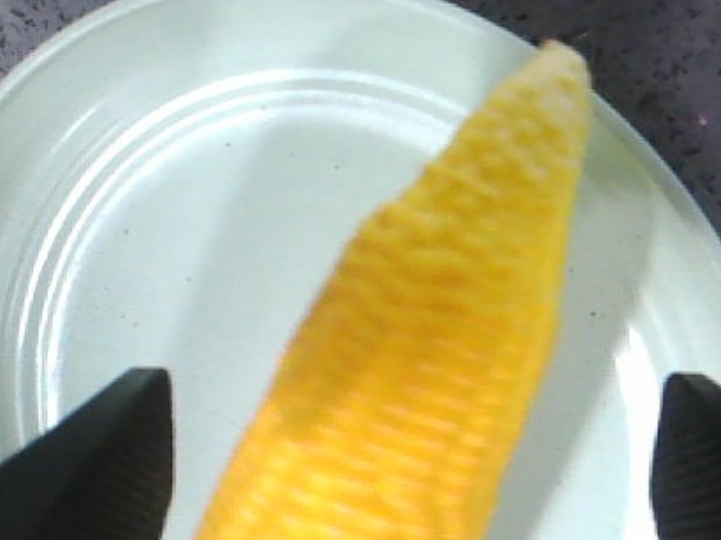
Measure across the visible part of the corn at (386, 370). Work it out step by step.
Physical size: about 3.8 cm
Edge pixels: (299, 330), (519, 431)
Size in the image = sqrt((519 - 299)^2 + (431 - 330)^2) = 242 px
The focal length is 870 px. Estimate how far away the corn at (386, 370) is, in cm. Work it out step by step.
Depth = focal length * physical size / size in the image = 870 * 3.8 / 242 = 13.7 cm
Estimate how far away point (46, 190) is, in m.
0.20
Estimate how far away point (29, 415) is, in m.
0.21
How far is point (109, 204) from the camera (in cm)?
19.6
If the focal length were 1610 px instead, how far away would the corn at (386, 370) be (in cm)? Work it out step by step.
Depth = focal length * physical size / size in the image = 1610 * 3.8 / 242 = 25.3 cm
